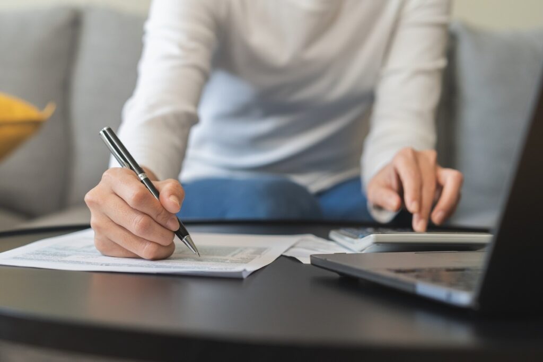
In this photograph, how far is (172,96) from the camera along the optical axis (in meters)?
0.92

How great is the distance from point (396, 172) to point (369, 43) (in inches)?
22.7

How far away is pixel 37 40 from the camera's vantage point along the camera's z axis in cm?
171

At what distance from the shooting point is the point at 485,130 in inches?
65.8

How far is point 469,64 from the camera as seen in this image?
67.4 inches

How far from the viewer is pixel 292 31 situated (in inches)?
48.5

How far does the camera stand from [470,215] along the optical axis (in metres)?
1.56

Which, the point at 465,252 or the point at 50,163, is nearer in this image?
the point at 465,252

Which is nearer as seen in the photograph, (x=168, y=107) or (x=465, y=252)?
(x=465, y=252)

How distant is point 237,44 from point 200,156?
0.30 m

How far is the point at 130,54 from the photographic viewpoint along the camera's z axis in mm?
1707

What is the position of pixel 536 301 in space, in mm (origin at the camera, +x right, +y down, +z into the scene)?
(143, 65, 291)

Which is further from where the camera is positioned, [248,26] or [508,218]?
[248,26]

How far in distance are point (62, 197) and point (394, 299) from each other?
1.53 m

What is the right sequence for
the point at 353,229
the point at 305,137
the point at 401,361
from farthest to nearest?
the point at 305,137 > the point at 353,229 > the point at 401,361

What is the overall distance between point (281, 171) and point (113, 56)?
749 mm

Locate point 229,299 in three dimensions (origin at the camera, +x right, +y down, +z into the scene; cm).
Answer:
(-3, 8, 36)

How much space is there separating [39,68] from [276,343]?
1678mm

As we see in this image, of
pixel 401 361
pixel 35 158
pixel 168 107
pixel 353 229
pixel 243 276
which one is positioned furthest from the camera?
pixel 35 158

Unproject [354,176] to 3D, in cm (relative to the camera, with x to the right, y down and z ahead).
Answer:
(21, -1, 140)

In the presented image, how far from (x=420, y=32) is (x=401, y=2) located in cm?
9

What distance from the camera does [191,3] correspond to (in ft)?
3.40

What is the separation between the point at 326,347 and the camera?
0.82 ft
